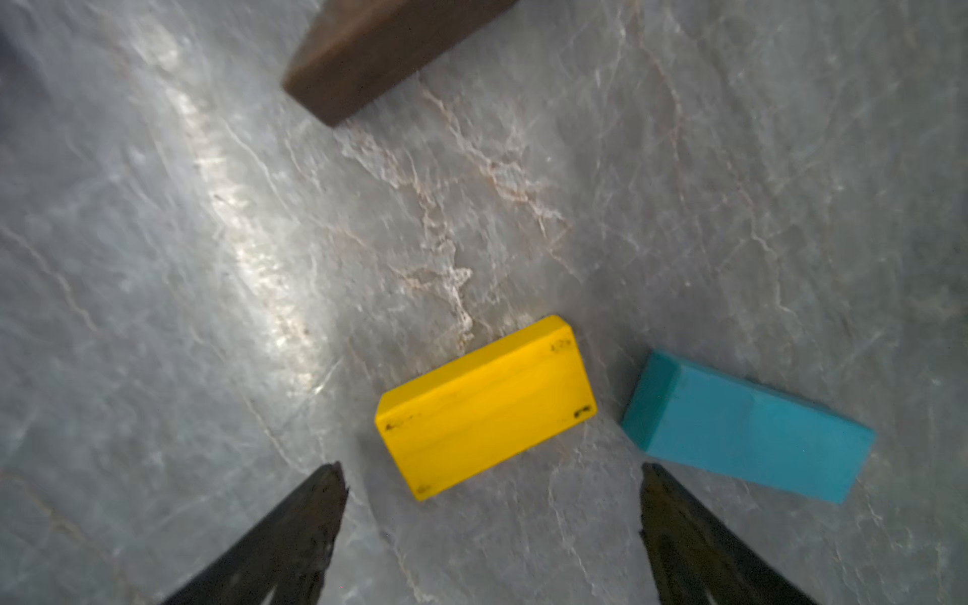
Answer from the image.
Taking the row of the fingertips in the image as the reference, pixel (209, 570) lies below it.
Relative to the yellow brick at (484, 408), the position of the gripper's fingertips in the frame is lower.
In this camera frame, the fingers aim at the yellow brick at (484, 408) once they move up.
